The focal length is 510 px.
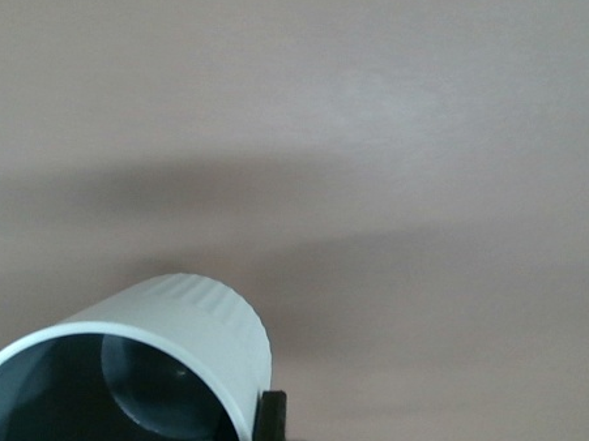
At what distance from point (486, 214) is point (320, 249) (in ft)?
0.308

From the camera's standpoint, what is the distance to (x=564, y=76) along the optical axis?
0.270 meters

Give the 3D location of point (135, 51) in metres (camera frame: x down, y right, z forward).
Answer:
(-0.089, -0.084, 0.266)

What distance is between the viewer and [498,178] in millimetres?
277

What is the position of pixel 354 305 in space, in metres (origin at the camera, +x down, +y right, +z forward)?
(0.049, 0.034, 0.288)

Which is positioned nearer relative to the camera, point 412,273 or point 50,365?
point 50,365

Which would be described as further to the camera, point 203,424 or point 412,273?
point 412,273

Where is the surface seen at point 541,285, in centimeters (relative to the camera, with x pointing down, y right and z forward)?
(3.7, 14.1, 28.7)

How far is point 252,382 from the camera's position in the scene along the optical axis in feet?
0.541

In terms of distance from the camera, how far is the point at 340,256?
283 mm

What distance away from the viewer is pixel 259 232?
28.1 cm

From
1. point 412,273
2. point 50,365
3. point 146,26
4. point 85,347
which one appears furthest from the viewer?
point 412,273

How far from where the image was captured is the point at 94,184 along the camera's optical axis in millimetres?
276

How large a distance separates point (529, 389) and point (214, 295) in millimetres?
199

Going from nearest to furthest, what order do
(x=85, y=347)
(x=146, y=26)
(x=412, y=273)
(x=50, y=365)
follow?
(x=50, y=365) → (x=85, y=347) → (x=146, y=26) → (x=412, y=273)

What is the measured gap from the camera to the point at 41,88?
0.268 metres

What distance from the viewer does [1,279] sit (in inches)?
11.17

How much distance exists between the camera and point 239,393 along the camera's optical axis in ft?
0.471

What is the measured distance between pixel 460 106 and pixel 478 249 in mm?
80

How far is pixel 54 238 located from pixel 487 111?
0.248 metres

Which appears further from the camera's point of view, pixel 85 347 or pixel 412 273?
pixel 412 273

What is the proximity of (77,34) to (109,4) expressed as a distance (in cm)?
2.3

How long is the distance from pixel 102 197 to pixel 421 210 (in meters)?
0.176
